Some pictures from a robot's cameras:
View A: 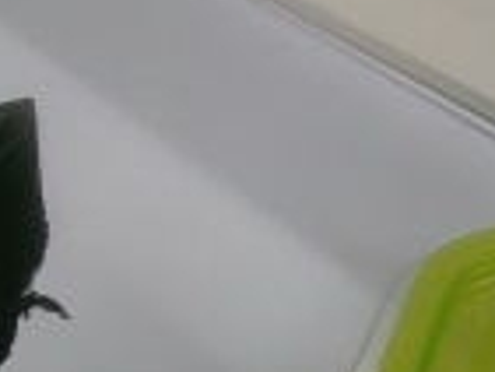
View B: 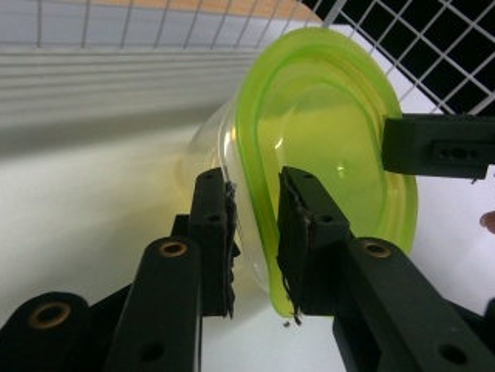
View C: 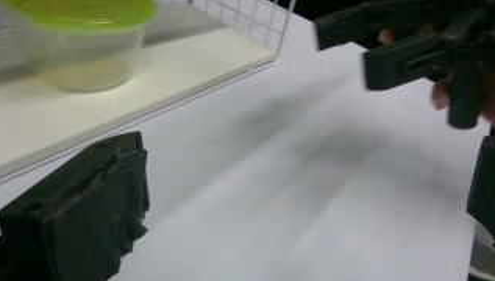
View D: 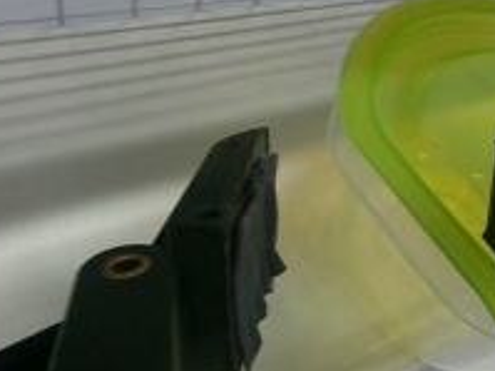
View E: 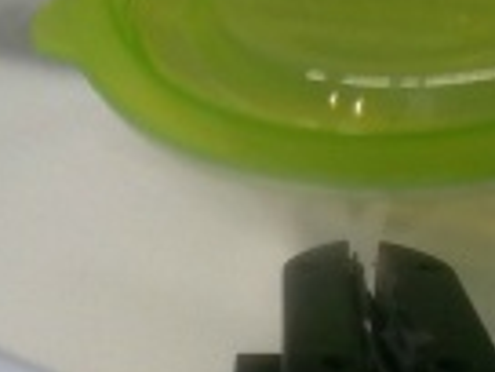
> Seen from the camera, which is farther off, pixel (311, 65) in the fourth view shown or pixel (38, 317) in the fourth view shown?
Pixel (311, 65) in the fourth view shown.
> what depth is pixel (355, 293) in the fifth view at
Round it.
4in.
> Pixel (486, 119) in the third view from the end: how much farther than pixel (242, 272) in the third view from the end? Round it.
2in.
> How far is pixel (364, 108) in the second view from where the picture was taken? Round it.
6in.
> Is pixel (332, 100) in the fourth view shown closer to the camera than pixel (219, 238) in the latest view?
No.
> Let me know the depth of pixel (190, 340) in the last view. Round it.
6in.
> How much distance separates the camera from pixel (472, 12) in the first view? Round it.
12in.
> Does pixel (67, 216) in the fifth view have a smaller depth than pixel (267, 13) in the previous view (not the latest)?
Yes.
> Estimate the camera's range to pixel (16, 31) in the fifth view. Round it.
9in.
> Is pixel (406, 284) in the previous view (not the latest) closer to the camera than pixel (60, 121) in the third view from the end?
Yes.
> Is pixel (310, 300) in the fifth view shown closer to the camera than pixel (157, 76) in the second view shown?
Yes.
